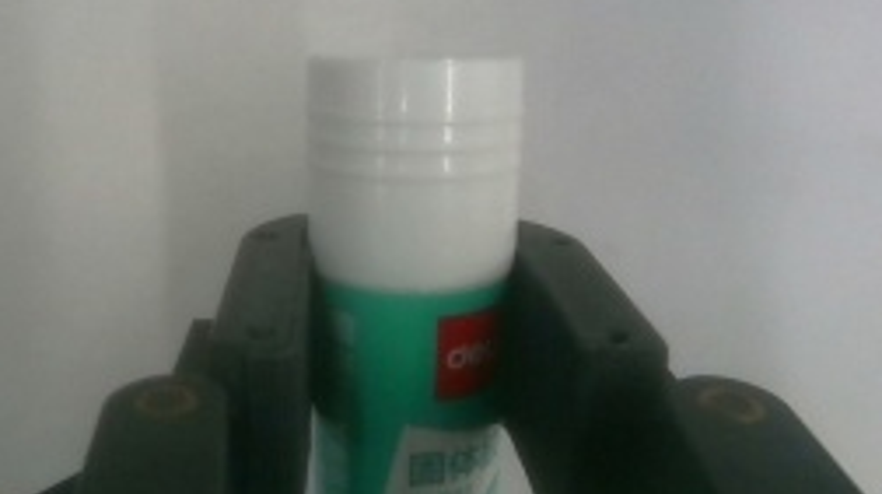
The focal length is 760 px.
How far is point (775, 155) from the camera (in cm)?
16.8
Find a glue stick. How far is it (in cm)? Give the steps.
Pixel: (414, 117)
Edges: (323, 353), (495, 353)
Span in pixels = 495 − 323 = 172 px
Real span ≈ 1.7 cm
Depth = focal length × real span ÷ span in pixels = 760 × 1.7 ÷ 172 = 7.5 cm
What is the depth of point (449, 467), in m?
0.079
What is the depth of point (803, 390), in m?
0.170
